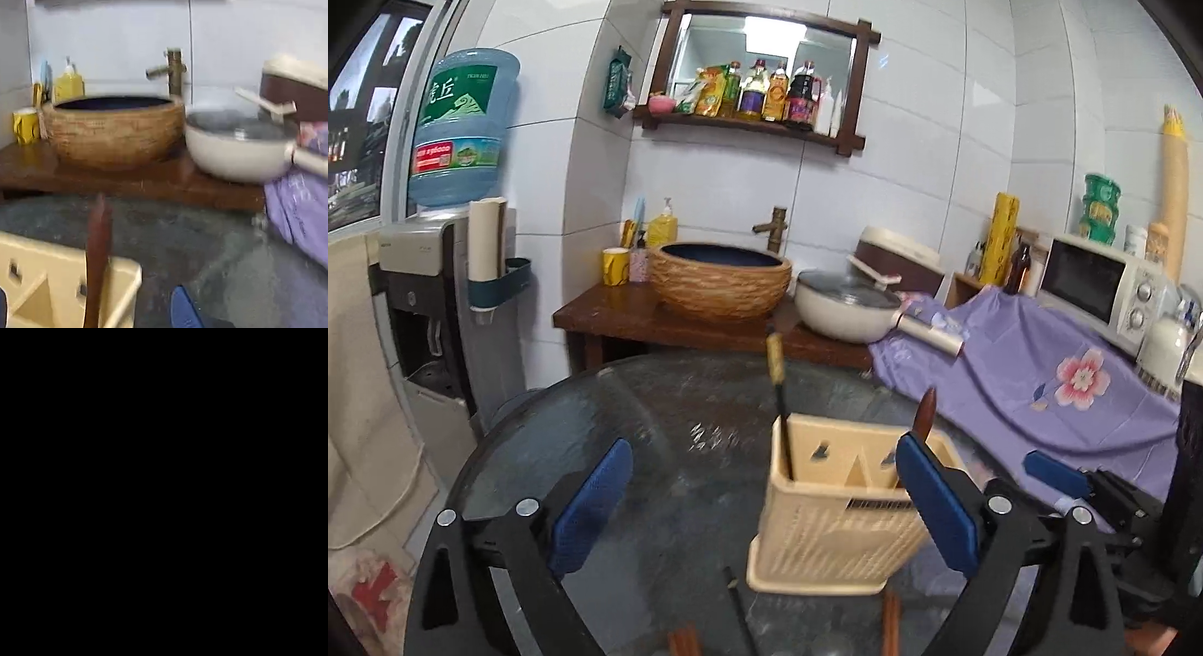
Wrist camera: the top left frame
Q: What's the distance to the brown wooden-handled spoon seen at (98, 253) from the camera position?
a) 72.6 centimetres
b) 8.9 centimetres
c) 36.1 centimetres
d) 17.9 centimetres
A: d)
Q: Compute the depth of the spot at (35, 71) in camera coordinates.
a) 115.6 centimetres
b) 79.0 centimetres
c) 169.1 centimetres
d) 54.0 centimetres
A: a)
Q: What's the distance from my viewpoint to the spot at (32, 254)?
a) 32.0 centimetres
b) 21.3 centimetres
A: b)
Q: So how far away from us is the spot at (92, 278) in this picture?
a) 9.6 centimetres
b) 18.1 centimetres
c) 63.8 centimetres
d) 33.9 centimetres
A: b)
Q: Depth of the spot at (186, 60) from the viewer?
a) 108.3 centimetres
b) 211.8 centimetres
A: a)
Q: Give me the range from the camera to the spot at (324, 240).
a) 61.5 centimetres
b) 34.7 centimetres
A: a)
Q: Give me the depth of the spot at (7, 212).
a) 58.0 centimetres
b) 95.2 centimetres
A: a)
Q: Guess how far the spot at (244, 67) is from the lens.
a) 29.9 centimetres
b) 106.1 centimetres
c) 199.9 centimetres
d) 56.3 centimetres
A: b)
